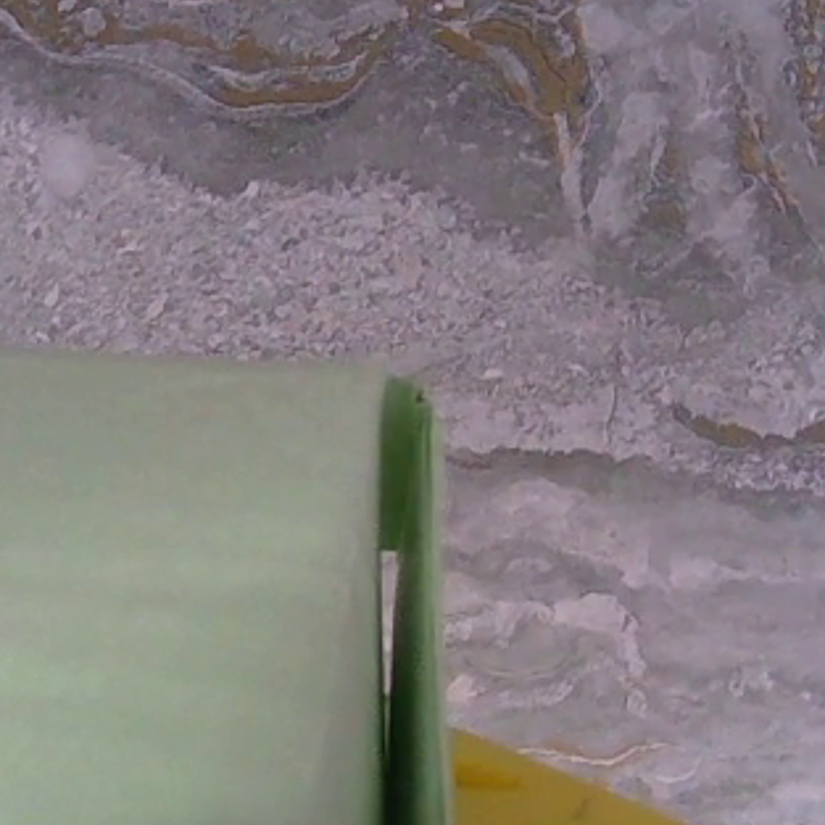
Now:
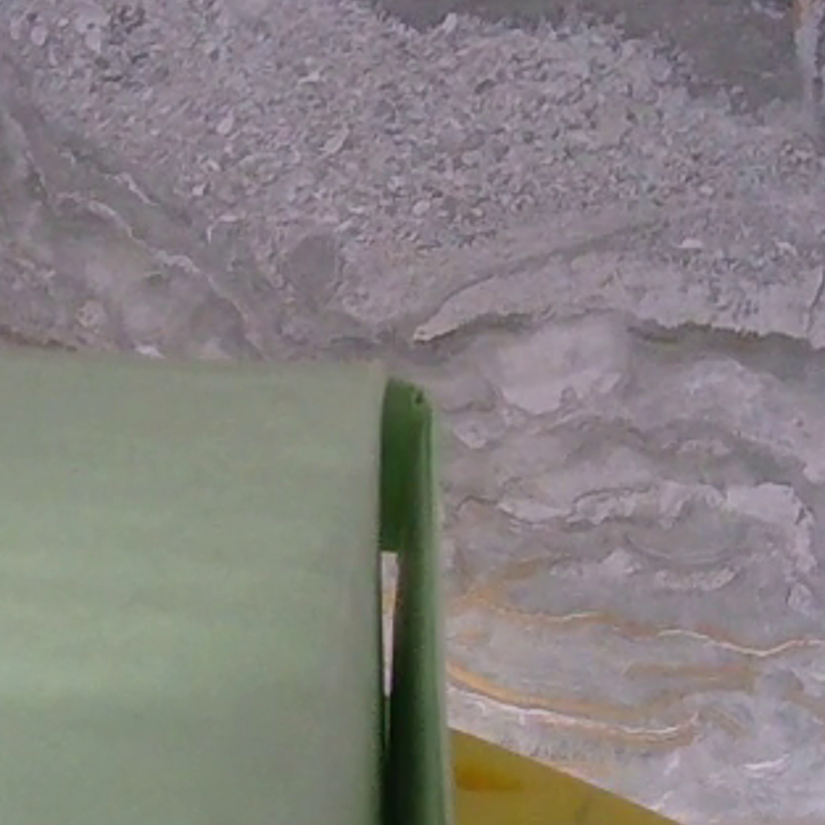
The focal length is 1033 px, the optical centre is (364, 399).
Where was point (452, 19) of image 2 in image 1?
[254, 186]
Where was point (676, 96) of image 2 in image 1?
[462, 240]
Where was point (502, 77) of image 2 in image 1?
[304, 235]
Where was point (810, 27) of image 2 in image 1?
[572, 171]
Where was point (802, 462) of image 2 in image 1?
[620, 570]
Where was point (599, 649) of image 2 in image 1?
hidden
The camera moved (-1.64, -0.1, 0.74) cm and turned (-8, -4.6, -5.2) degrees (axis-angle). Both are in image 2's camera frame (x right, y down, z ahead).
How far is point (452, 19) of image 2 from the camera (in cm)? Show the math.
Match in image 1: (254, 186)
Lens distortion: small
Without the rotation = (254, 186) rotated by (8, 4.6, 5.2) degrees = (362, 26)
Parallax in x = 362 - 452 = -90 px
Pixels from centre = 362 - 364 = -2 px
Depth = (focal length * move right - pixels from centre * move ahead) / parallax = (1033 * (-1.64) - (-2) * 0.74) / (-90) = (-1694.12 - (-1.48)) / (-90) = -1692.64 / (-90) = 18.8 cm
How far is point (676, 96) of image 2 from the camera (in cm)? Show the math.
Match in image 1: (462, 240)
Lens distortion: small
Without the rotation = (462, 240) rotated by (8, 4.6, 5.2) degrees = (572, 99)
Parallax in x = 572 - 676 = -104 px
Pixels from centre = 572 - 364 = 208 px
Depth = (focal length * move right - pixels from centre * move ahead) / parallax = (1033 * (-1.64) - 208 * 0.74) / (-104) = (-1694.12 - 153.92) / (-104) = -1848.04 / (-104) = 17.8 cm
